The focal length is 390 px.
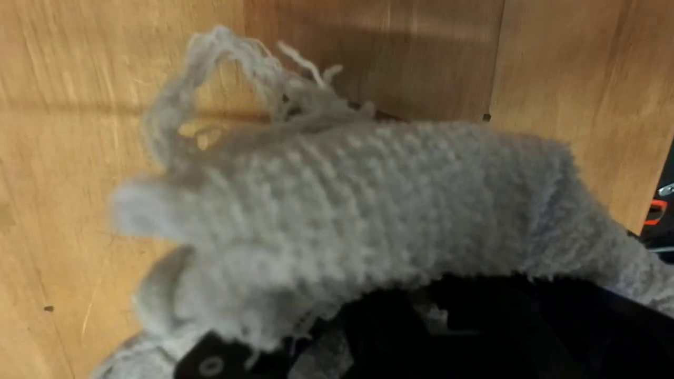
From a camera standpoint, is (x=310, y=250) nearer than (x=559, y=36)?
Yes

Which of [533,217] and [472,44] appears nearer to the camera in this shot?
[533,217]

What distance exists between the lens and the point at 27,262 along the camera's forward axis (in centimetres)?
26.0

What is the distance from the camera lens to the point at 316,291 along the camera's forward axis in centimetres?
10.0

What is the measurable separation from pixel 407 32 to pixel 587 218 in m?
0.161

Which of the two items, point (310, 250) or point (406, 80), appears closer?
point (310, 250)

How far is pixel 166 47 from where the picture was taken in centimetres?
22.0

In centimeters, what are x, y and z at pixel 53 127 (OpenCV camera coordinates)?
(-16.9, -3.8, 23.0)

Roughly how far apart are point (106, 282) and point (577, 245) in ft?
0.942

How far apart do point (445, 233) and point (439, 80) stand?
0.545 feet

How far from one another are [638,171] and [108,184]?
14.47 inches

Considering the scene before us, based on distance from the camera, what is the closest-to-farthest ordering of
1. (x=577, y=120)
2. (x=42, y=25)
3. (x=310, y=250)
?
(x=310, y=250) < (x=42, y=25) < (x=577, y=120)

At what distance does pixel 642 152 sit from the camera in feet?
0.908

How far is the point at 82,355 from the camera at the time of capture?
0.293 metres

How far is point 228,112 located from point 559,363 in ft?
0.697

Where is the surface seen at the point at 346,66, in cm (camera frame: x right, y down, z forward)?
(0.5, -7.6, 23.4)

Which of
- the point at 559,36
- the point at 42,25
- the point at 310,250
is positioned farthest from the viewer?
the point at 559,36

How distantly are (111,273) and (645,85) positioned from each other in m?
0.386

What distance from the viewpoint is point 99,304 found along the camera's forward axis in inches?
10.97

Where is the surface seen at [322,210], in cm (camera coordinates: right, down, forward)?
(-0.4, 0.5, 9.6)

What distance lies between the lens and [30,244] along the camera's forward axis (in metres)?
0.256

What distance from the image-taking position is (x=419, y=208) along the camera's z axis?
3.94 inches

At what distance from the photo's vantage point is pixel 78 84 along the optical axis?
0.223 m
